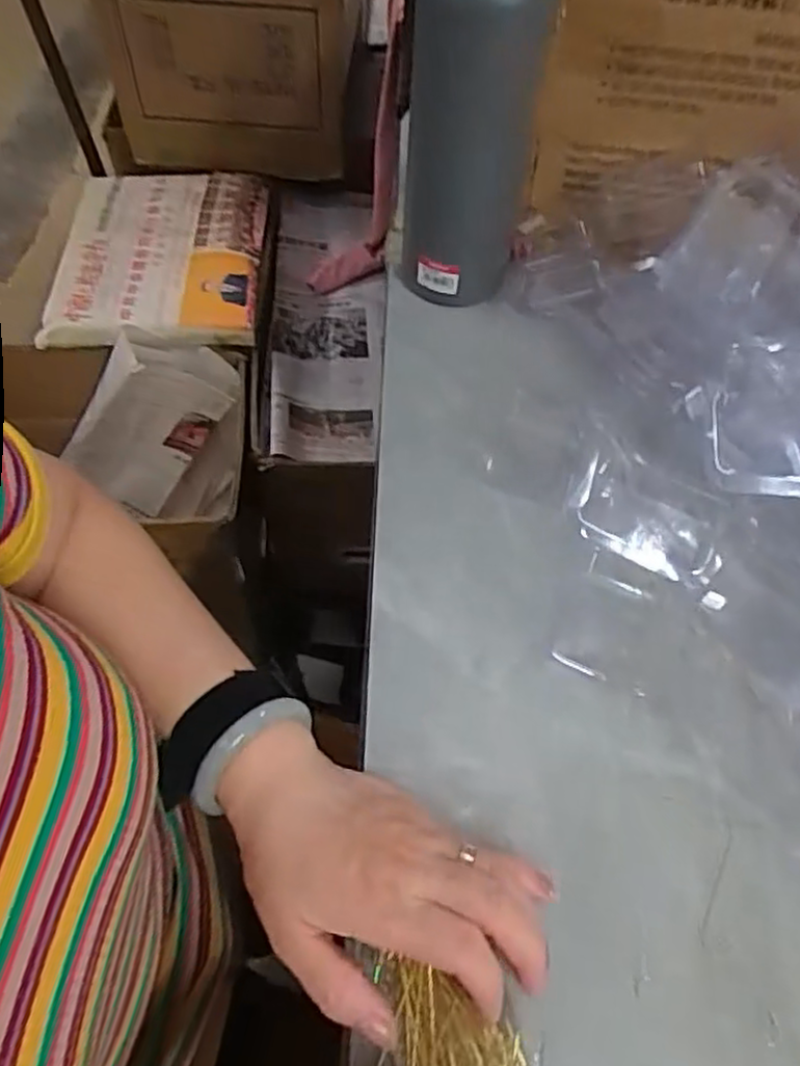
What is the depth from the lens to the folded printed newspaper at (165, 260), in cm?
101.9
